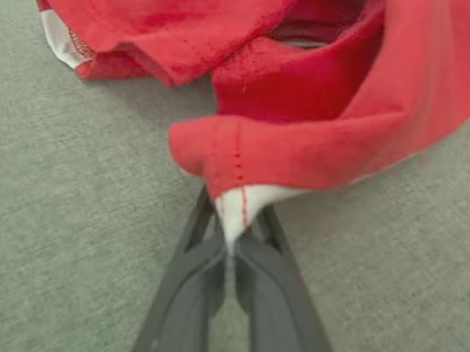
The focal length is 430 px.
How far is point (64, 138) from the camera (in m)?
0.159
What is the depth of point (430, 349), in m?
0.118
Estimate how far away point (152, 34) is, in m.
0.166
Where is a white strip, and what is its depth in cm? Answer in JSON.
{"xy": [59, 38], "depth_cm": 19.6}
